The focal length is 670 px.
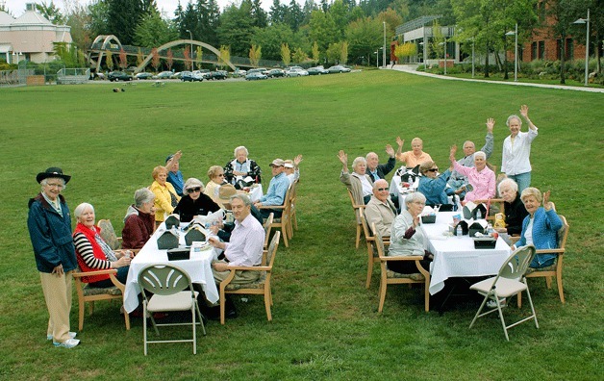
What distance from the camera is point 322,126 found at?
94.7ft

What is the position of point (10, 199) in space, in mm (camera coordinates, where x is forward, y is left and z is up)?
(15531, 6769, -212)

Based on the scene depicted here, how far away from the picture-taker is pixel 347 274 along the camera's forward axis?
9453 millimetres

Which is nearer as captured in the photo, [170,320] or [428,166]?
[170,320]

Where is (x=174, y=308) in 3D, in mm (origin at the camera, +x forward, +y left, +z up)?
(6848, 1303, -1205)

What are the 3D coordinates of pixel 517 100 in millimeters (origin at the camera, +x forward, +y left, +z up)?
(28359, -9143, 3808)

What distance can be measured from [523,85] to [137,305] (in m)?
33.5

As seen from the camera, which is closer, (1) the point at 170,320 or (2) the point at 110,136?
(1) the point at 170,320

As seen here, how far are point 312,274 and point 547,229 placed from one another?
3.27 metres

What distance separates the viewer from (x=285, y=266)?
32.5 ft

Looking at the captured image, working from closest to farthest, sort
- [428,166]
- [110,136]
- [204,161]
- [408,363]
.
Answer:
[408,363]
[428,166]
[204,161]
[110,136]

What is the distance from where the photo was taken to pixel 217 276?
7758mm

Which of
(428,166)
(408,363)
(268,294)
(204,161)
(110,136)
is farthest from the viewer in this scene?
(110,136)

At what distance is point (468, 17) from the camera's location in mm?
57625

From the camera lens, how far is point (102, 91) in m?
59.1

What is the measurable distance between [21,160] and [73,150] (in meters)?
2.33

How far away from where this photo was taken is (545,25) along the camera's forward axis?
50.2 metres

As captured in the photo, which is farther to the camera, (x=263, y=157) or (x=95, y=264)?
(x=263, y=157)

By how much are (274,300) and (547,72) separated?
43.8 meters

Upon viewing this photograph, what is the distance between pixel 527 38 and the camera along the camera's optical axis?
52.6 m

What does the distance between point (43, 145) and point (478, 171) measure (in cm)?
1909

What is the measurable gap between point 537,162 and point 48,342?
13.5m

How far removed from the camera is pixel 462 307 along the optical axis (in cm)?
792
